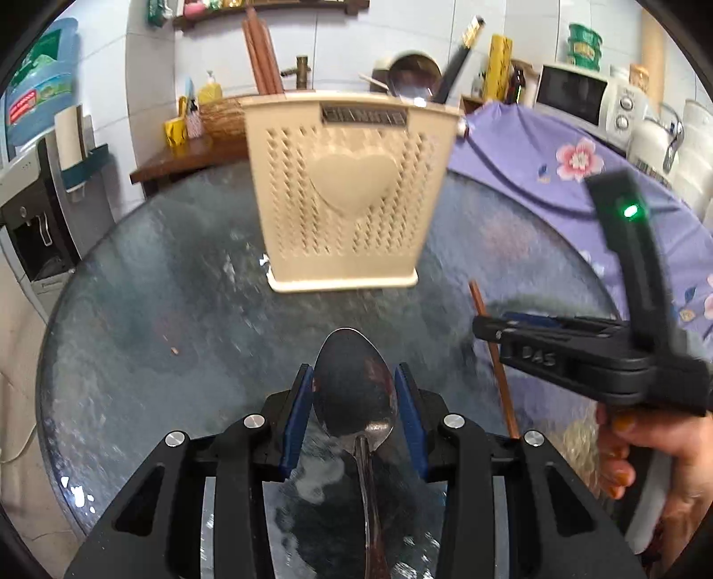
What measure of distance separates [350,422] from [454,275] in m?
0.200

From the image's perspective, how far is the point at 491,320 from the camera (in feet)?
0.602

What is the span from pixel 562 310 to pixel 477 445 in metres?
0.264

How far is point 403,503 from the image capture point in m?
0.119

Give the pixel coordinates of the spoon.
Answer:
(354, 388)

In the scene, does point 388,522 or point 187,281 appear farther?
point 187,281

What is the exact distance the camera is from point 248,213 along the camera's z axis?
13.04 inches

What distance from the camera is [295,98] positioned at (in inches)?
4.76

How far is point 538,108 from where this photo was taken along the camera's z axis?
26.17 inches

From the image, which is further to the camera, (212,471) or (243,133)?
(243,133)

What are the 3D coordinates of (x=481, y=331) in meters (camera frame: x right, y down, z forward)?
(0.094, 0.024, 0.189)

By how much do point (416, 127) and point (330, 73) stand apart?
1.078m

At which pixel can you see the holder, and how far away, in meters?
[347, 191], 0.171 meters

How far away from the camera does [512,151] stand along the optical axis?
676 mm

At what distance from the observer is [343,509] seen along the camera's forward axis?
11.6cm

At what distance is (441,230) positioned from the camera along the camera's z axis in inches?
13.00

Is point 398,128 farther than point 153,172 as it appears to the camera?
No

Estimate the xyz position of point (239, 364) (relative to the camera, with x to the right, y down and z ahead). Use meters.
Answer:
(-0.082, 0.046, 0.177)

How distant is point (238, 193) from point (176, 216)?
10.5cm
